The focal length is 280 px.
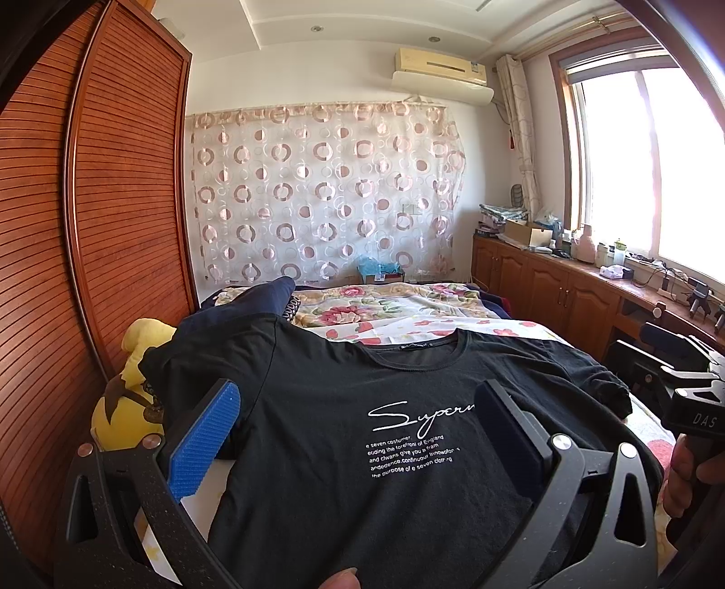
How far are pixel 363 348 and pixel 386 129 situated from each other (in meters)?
1.94

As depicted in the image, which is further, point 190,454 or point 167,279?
point 167,279

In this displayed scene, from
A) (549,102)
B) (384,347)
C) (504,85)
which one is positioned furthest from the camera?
(504,85)

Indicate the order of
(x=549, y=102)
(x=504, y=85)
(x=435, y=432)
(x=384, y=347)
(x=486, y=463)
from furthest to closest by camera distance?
(x=504, y=85), (x=549, y=102), (x=384, y=347), (x=435, y=432), (x=486, y=463)

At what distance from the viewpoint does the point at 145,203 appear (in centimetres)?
75.2

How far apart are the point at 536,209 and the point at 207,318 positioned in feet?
7.22

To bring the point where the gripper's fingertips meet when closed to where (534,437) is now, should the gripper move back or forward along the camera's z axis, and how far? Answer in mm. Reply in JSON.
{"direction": "back", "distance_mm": 65}

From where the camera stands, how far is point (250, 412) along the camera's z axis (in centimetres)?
26.5

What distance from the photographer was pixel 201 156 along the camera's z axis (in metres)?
1.67

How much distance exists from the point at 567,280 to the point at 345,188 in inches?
62.72

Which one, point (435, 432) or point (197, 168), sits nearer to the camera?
point (435, 432)

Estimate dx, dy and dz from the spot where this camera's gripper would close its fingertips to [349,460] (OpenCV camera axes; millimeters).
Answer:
(-6, 117, 113)

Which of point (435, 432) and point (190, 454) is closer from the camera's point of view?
point (190, 454)

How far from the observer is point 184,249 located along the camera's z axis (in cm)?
110.8

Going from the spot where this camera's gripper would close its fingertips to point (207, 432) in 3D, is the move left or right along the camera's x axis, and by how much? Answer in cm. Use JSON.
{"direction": "left", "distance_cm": 5.2}

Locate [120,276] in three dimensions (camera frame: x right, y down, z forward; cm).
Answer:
(-73.5, -9.0, 64.2)

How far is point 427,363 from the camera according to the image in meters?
0.41

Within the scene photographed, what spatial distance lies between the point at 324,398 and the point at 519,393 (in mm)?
261

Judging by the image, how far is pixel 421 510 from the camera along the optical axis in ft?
0.60

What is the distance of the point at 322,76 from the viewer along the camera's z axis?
158.1 cm

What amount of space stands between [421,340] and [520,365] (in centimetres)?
18.4

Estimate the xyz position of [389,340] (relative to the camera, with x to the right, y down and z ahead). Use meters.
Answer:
(0.060, 0.065, 0.499)

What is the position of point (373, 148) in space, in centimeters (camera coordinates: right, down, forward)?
(12.8, -115.1, 183.2)

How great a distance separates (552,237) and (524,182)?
54.1 cm

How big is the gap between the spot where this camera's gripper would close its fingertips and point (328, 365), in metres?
0.27

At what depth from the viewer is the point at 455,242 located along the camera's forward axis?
213.2 cm

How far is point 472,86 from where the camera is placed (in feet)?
4.88
